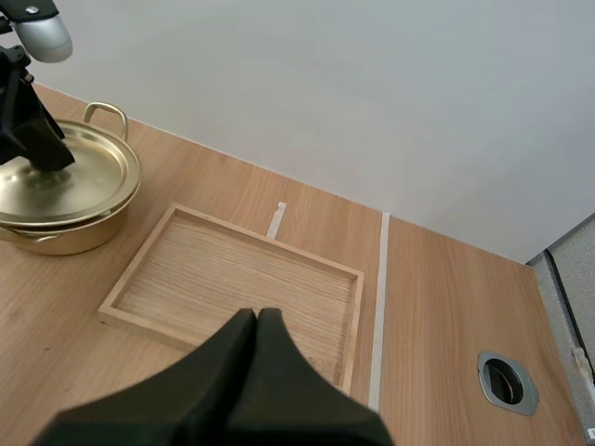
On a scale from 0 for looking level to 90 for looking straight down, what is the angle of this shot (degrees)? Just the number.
47
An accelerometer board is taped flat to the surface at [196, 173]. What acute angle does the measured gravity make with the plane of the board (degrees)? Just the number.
90
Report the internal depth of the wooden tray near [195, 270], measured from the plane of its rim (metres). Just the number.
0.016
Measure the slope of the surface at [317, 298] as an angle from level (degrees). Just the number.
0
